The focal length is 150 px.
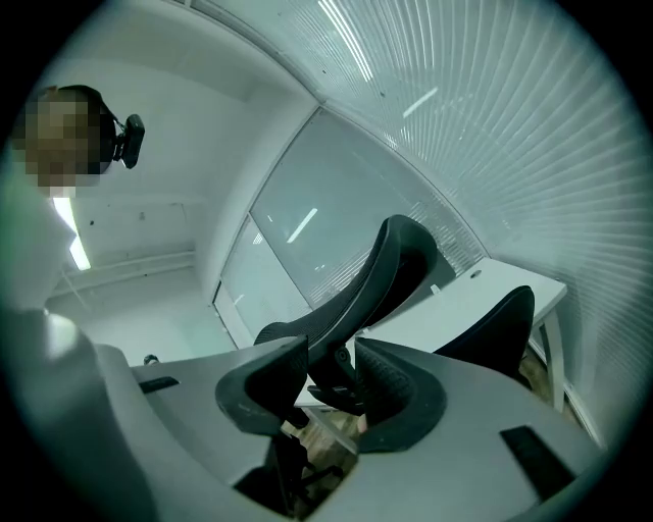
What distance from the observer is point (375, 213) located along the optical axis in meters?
0.96

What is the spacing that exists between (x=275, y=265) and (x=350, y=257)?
2.591 feet

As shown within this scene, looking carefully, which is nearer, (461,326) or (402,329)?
(461,326)

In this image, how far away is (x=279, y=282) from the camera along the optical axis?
4.925ft

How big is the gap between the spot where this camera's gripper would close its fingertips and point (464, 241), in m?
1.00

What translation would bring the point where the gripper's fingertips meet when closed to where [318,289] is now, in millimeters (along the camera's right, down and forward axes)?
(-68, 189, 1160)

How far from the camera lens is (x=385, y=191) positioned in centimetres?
91.1

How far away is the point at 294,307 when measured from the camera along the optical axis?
56.84 inches

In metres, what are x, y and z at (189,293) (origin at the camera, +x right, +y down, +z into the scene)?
(-2.914, 0.696, 2.558)

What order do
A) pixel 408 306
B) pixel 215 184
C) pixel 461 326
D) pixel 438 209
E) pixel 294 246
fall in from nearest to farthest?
pixel 461 326, pixel 438 209, pixel 408 306, pixel 294 246, pixel 215 184

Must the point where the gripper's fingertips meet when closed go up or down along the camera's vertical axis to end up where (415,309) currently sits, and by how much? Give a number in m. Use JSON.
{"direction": "down", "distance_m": 0.250}

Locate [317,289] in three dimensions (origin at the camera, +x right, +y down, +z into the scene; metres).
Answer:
(-0.084, 0.243, 1.273)

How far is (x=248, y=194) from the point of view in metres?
1.58

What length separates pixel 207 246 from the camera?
2303 mm

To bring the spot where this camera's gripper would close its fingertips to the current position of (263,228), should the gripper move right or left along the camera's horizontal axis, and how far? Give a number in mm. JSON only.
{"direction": "left", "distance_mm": 661}

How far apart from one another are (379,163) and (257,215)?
128.6 centimetres

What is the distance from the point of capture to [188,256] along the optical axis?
2.68 metres

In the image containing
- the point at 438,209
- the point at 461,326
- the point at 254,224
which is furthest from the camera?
the point at 254,224

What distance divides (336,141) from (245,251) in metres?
1.52

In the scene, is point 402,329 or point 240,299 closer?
point 402,329

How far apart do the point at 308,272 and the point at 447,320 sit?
3.377 ft

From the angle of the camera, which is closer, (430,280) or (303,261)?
(430,280)

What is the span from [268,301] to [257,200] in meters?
1.12

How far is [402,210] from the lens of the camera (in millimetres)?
878

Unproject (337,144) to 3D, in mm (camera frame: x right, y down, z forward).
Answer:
(72, -893, 1021)

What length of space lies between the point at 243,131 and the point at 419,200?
226.7cm

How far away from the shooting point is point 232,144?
1.66 metres
